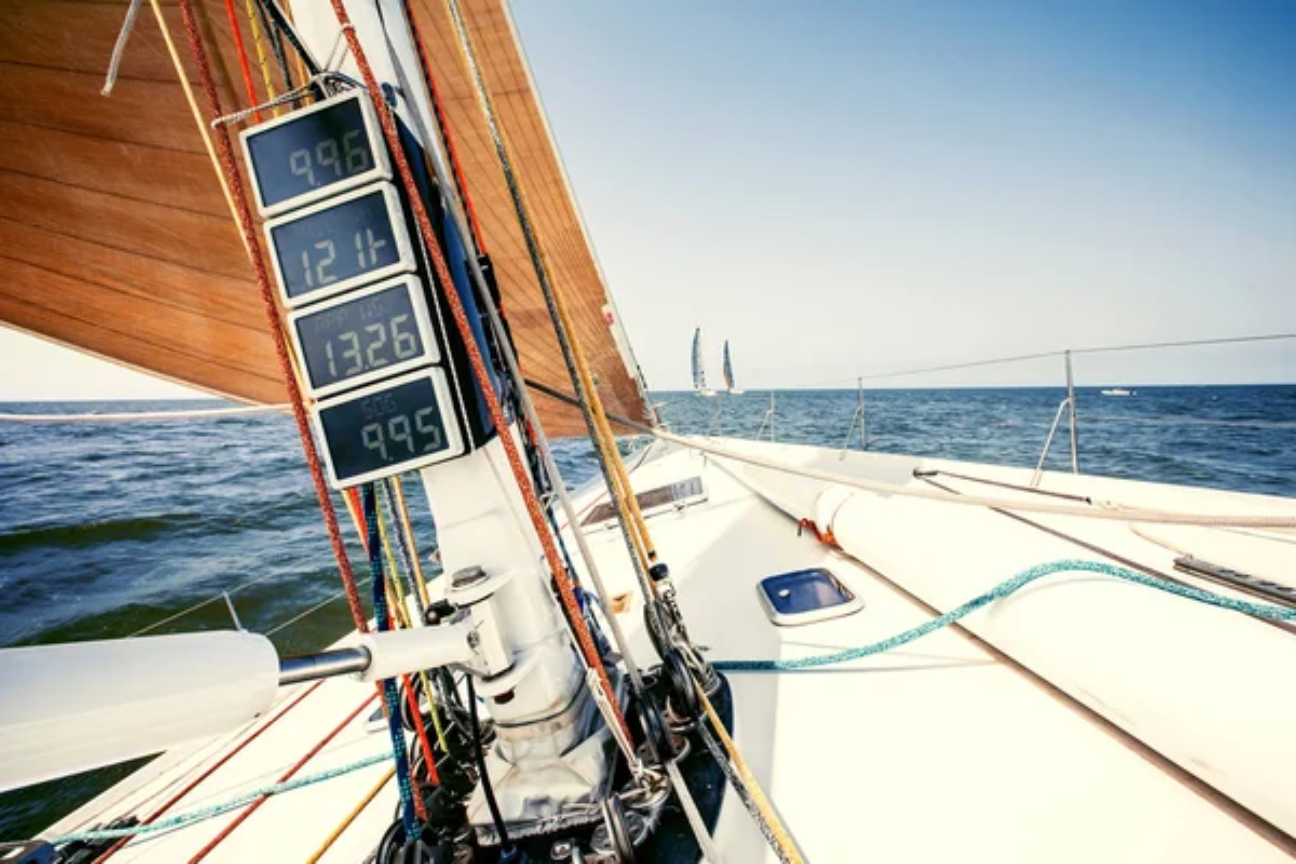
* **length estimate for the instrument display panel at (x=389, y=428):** 0.177 m
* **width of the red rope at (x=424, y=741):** 0.011 m
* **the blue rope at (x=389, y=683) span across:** 0.014 m
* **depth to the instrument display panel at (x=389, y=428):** 0.809 m
